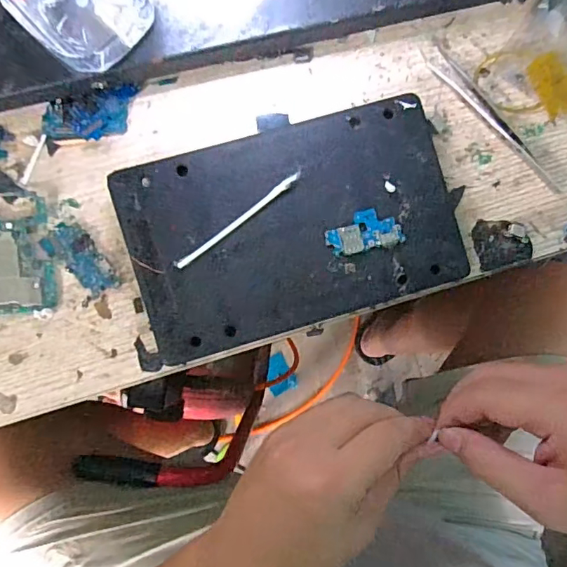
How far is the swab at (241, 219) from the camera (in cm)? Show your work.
Edges: (177, 269), (300, 173)
True size across the line of sight ≈ 8.5 cm
Apparent size = √((300 - 177)² + (269 - 173)²) = 156 px
Focal length ≈ 500 px
Distance from the camera = focal length · true size / apparent size = 500 · 8.5 / 156 = 27.2 cm
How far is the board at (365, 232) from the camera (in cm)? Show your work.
Edges: (324, 241), (400, 225)
True size across the line of sight ≈ 4.3 cm
Apparent size = √((400 - 324)² + (241 - 225)²) = 78 px
Distance from the camera = focal length · true size / apparent size = 500 · 4.3 / 78 = 27.6 cm
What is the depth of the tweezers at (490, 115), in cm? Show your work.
Edges: (425, 42), (555, 192)
True size across the line of sight ≈ 11.9 cm
Apparent size = √((555 - 425)² + (192 - 42)²) = 198 px
Distance from the camera = focal length · true size / apparent size = 500 · 11.9 / 198 = 30.1 cm
